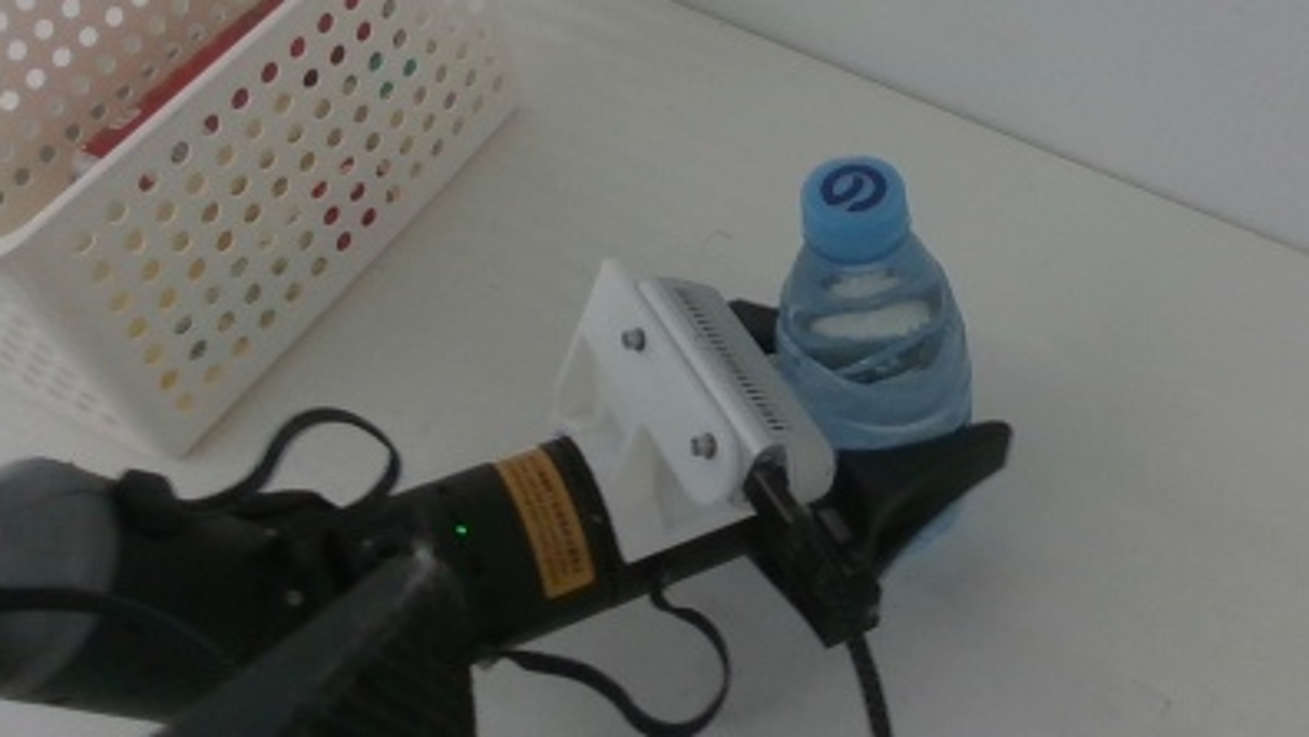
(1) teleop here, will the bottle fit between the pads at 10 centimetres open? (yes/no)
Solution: yes
